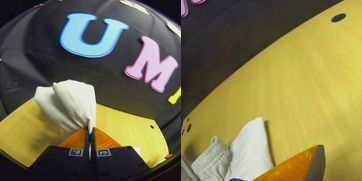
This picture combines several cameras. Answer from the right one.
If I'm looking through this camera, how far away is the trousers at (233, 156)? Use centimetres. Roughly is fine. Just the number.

40

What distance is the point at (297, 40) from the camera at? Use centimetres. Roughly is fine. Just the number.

57

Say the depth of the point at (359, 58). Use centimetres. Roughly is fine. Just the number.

33

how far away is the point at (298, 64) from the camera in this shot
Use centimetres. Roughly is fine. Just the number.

48

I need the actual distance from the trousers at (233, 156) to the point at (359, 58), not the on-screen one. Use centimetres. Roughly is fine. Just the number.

41

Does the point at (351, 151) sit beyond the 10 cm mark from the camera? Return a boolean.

True

